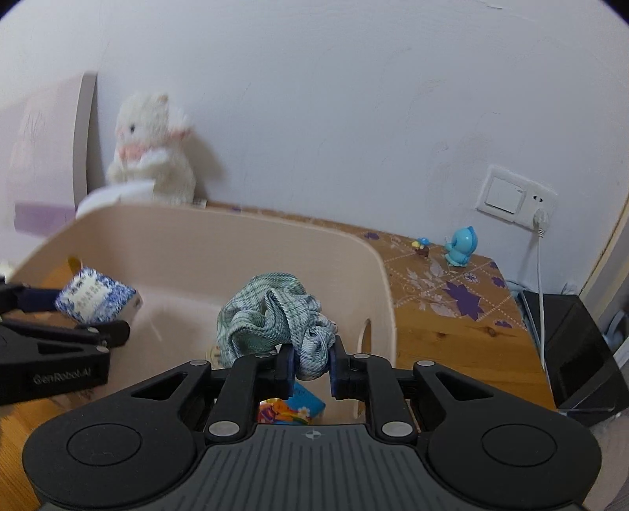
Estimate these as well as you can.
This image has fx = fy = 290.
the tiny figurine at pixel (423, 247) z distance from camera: 0.46 m
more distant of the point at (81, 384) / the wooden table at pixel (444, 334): the wooden table at pixel (444, 334)
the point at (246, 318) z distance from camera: 0.12 m
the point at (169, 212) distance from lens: 0.25 m
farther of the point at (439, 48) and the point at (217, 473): the point at (439, 48)
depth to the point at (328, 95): 0.39 m
